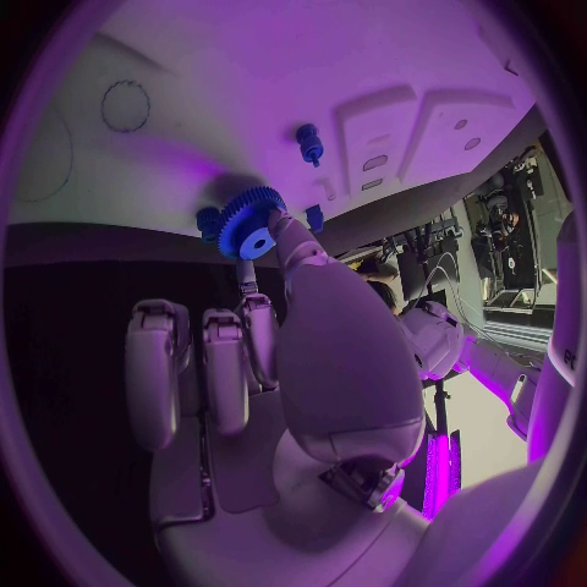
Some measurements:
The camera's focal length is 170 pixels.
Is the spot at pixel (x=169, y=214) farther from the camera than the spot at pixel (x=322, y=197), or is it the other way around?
the spot at pixel (x=322, y=197)

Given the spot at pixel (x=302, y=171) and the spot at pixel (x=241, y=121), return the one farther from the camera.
the spot at pixel (x=302, y=171)

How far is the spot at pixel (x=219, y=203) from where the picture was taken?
approx. 12.7 cm

